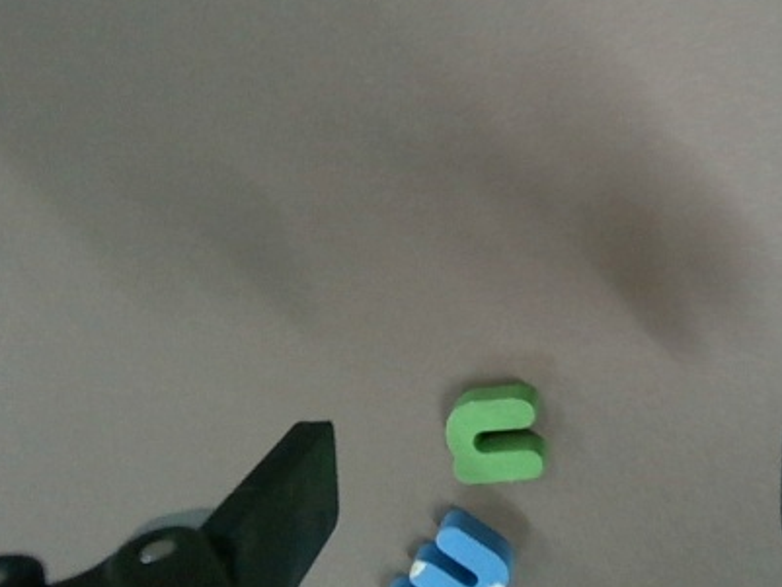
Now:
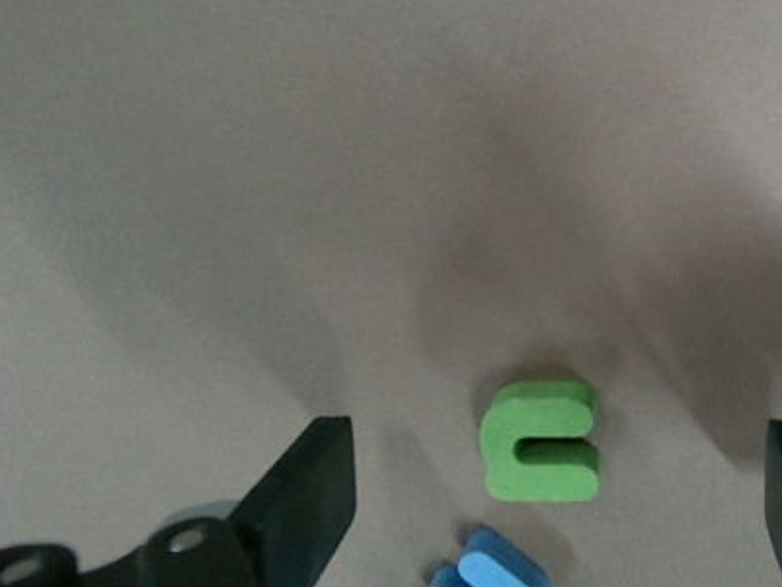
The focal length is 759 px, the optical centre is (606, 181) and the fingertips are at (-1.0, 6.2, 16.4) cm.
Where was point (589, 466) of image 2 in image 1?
[536, 451]
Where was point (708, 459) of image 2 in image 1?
[630, 438]
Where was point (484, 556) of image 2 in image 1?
[457, 531]
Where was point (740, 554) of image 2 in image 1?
[661, 513]
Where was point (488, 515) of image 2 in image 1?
[457, 497]
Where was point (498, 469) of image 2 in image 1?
[462, 458]
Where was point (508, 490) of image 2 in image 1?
[471, 475]
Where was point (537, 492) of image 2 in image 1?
[495, 475]
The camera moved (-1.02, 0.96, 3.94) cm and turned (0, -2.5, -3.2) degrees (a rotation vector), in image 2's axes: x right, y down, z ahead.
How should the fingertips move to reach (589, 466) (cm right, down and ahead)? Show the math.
Same point in image 1: (536, 451)
Lens distortion: small
Corrected for the turn = (536, 451) rotated by (0, 2.5, 3.2) degrees = (554, 447)
Parallax in x = 554 - 589 = -35 px
Pixels from centre = 554 - 606 = -52 px
Depth = (focal length × move right - pixels from centre × move ahead) / parallax = (759 × (-1.02) - (-52) × 3.94) / (-35) = (-774.18 - (-204.88)) / (-35) = -569.3 / (-35) = 16.3 cm
Right of the camera = (x - centre x) × depth / focal length = (589 - 606) × 16.3 / 759 = -0.4 cm
Down from the camera = (y - centre y) × depth / focal length = (466 - 181) × 16.3 / 759 = 6.1 cm
Offset = (right, down, depth) - fingertips = (-0.4, 6.1, 16.3) - (-1.0, 6.2, 16.4) = (0.6, -0.1, -0.1) cm
Is that point where the fingertips would close? yes
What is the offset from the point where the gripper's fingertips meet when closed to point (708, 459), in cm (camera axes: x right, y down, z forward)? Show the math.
Same point in image 1: (630, 438)
Lens distortion: small
Corrected for the turn = (630, 438) rotated by (0, 2.5, 3.2) degrees = (649, 440)
Parallax in x = 649 - 708 = -59 px
Pixels from centre = 649 - 606 = 43 px
Depth = (focal length × move right - pixels from centre × move ahead) / parallax = (759 × (-1.02) - 43 × 3.94) / (-59) = (-774.18 - 169.42) / (-59) = -943.6 / (-59) = 16.0 cm
Right of the camera = (x - centre x) × depth / focal length = (708 - 606) × 16.0 / 759 = 2.2 cm
Down from the camera = (y - centre y) × depth / focal length = (459 - 181) × 16.0 / 759 = 5.9 cm
Offset = (right, down, depth) - fingertips = (2.2, 5.9, 16.0) - (-1.0, 6.2, 16.4) = (3.2, -0.3, -0.4) cm
Is that point where the fingertips would close? maybe
